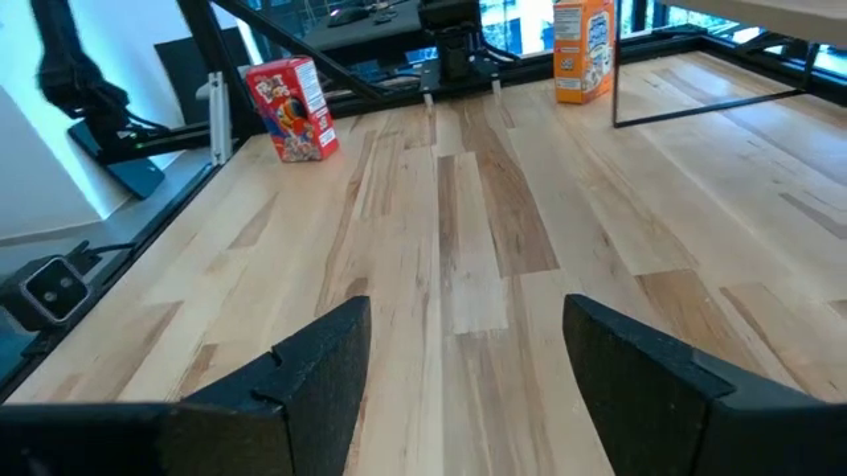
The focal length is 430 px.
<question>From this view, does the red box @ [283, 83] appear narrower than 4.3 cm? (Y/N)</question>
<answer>N.</answer>
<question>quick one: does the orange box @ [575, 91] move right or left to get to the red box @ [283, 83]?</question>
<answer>left</answer>
